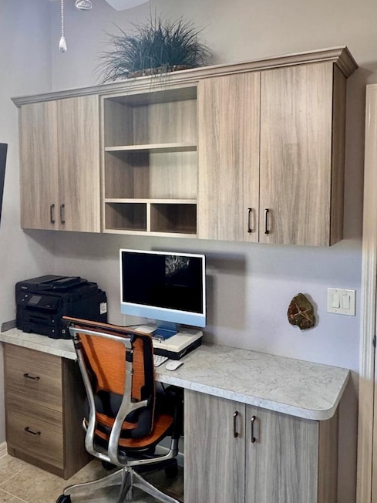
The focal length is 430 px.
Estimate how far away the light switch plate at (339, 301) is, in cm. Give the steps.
Edges: (326, 301), (355, 301)
Physical span ≈ 14.7 cm
Span in the image = 355 − 326 = 29 px
Depth = focal length × physical span ÷ span in the image = 430 × 14.7 ÷ 29 = 218.0 cm
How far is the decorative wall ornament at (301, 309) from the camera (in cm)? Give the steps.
Edges: (301, 293), (301, 330)
Physical span ≈ 19.6 cm
Span in the image = 330 − 293 = 37 px
Depth = focal length × physical span ÷ span in the image = 430 × 19.6 ÷ 37 = 227.8 cm
